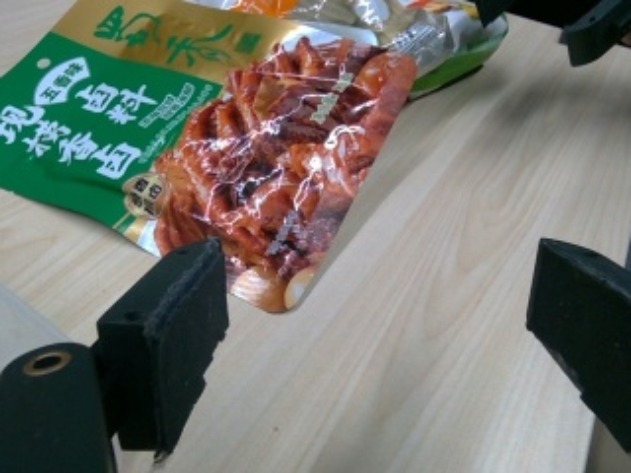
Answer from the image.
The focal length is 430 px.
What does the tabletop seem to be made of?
It seems to be made of light wood or a wood-look laminate.
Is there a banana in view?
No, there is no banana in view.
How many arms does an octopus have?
An octopus has eight arms.
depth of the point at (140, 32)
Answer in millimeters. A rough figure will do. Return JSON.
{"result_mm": 277}
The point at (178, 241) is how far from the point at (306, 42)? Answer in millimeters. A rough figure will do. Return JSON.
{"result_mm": 137}
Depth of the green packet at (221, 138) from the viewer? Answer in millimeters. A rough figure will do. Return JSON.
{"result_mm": 226}
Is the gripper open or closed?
The gripper is open, with a wide gap between its jaws.
